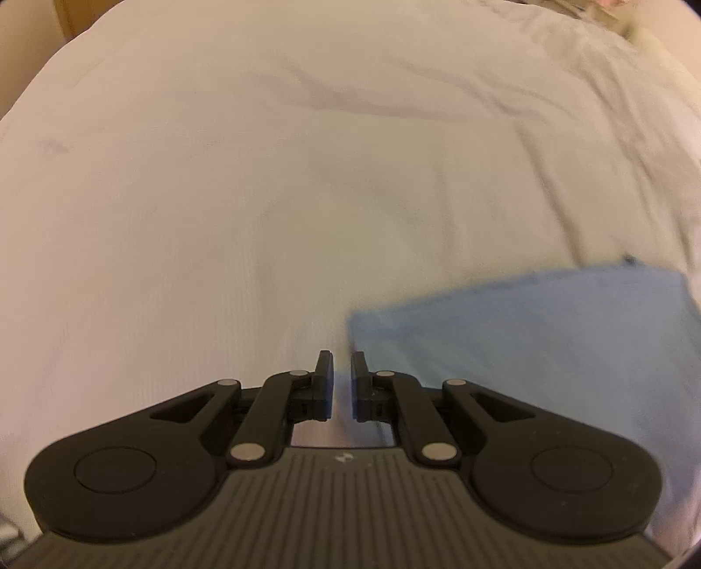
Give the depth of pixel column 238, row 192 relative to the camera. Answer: Maybe 27.8 cm.
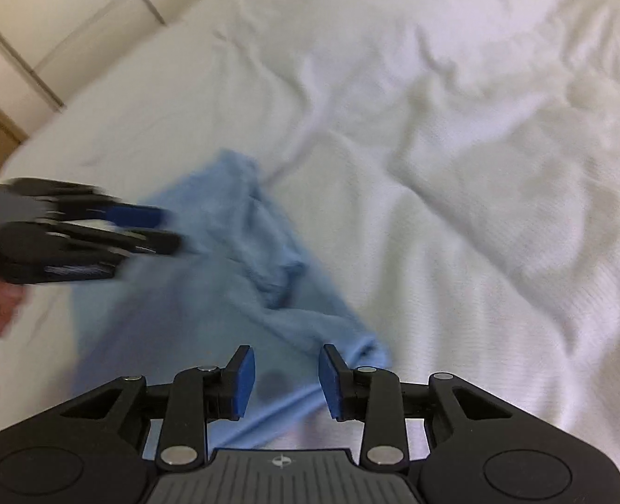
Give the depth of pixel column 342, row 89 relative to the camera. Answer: Maybe 30.5 cm.
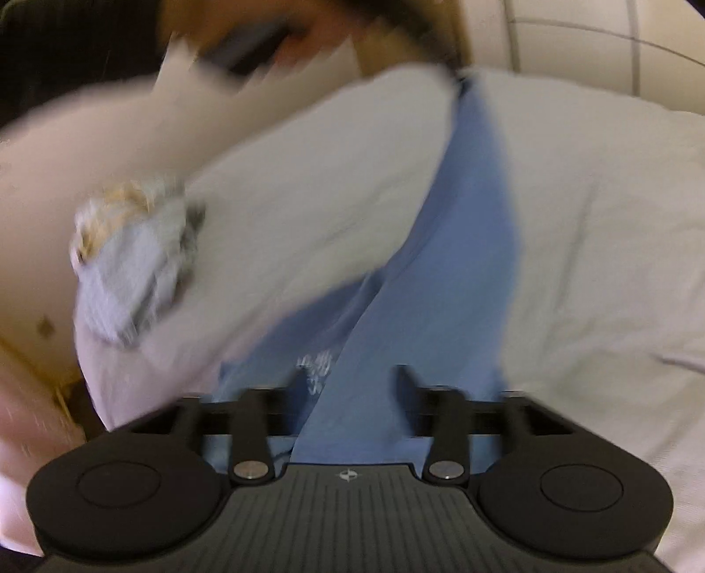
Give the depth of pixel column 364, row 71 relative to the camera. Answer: Maybe 209.7 cm.
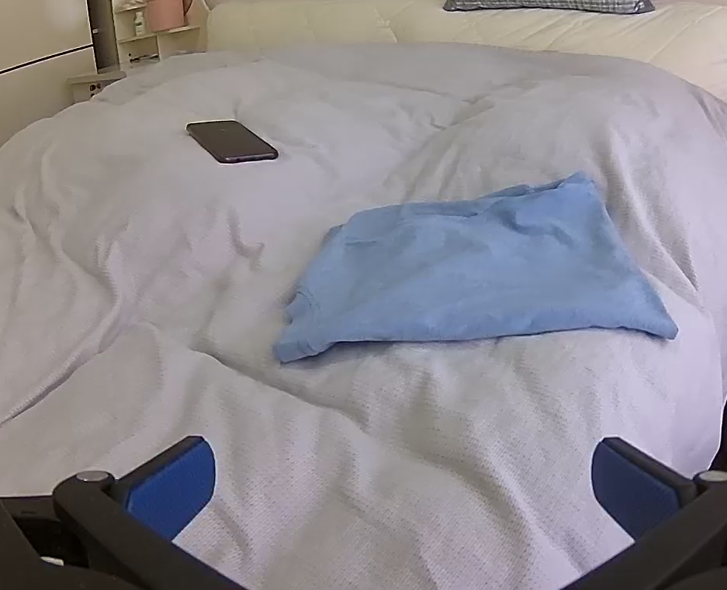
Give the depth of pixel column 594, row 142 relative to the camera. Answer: Maybe 57.0 cm.
